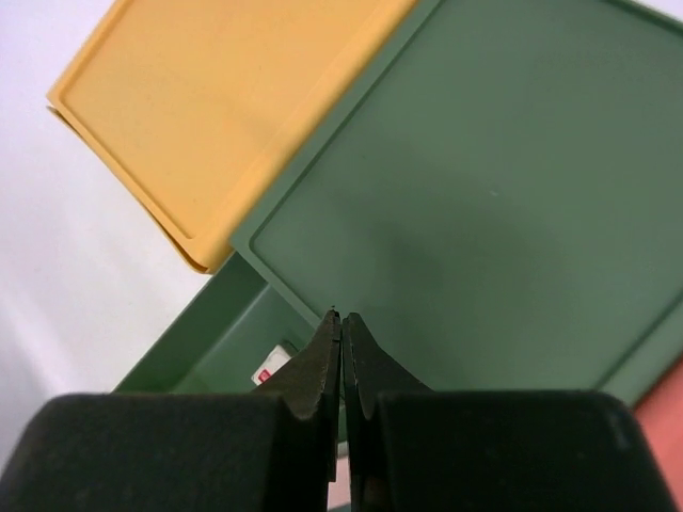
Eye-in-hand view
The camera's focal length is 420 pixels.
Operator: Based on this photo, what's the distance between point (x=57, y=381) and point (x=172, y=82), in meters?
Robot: Close to 0.261 meters.
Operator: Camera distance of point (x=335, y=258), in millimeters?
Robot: Its depth is about 204 millimeters.
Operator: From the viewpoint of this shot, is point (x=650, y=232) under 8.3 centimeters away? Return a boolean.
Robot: false
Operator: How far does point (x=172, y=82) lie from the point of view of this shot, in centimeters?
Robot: It's 25.7 centimeters away.
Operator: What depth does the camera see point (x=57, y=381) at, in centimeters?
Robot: It's about 34.1 centimeters away.
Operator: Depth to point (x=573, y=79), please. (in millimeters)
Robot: The depth is 182 millimeters.
